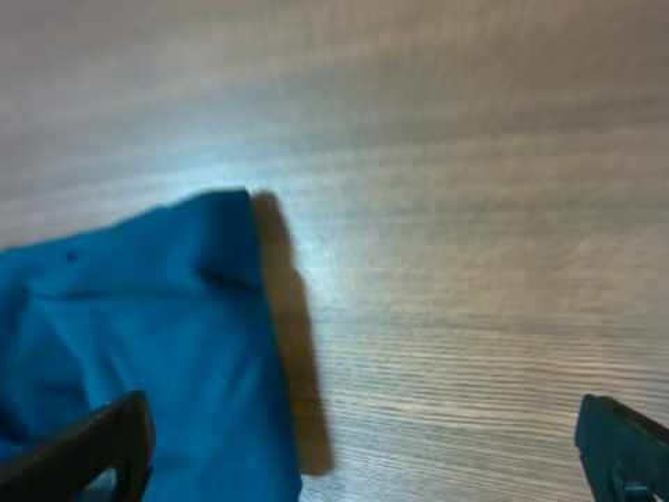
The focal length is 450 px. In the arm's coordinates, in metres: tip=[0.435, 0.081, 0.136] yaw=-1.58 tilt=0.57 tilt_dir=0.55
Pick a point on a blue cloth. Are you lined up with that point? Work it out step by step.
Blue cloth: at (114, 311)
Spot straight below the gripper: (467, 328)
Error right in the picture ≈ -0.228 m
Error up in the picture ≈ 0.002 m
Picture right, in the arm's axes = (cos(yaw), sin(yaw)) = (cos(-1.58), sin(-1.58)) = (-0.009, -1.000)
Picture up, in the arm's axes = (-sin(yaw), cos(yaw)) = (1.000, -0.009)
Move = error right * picture right + error up * picture up = -0.228 * (-0.009, -1.000) + 0.002 * (1.000, -0.009) = (0.004, 0.228) m
Goal = tip + move = (0.435, 0.081) + (0.004, 0.228) = (0.439, 0.309) m
Distance to move = sqrt(0.004^2 + 0.228^2) = 0.228 m
Lined up (within 0.02 m)? 0.228 >= 0.02, so no
